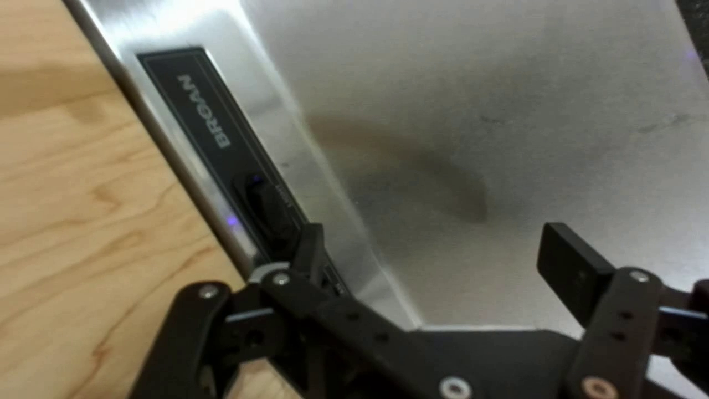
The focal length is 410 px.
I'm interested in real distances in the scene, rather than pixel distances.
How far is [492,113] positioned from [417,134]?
3.3 cm

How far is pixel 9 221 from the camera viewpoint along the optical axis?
0.322 ft

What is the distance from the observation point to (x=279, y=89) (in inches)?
7.19

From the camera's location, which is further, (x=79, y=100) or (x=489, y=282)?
(x=489, y=282)

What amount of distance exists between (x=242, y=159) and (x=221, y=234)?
31 millimetres

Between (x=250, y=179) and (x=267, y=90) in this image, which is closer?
(x=250, y=179)

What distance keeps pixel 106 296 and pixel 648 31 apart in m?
0.21

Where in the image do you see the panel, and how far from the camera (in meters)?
[234, 155], 0.153 meters

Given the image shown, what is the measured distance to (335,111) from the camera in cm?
18.3

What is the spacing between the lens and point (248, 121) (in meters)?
0.17

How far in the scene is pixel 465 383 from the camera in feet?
0.23

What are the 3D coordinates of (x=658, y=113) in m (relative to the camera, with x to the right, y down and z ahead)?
(0.122, -0.035, 0.164)

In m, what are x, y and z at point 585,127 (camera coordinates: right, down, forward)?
(0.095, -0.031, 0.169)

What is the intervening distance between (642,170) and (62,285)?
208mm

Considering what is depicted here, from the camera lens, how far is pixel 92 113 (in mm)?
122

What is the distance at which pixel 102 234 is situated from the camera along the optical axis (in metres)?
0.11

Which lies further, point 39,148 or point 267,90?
point 267,90

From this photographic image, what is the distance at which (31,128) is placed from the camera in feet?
0.35
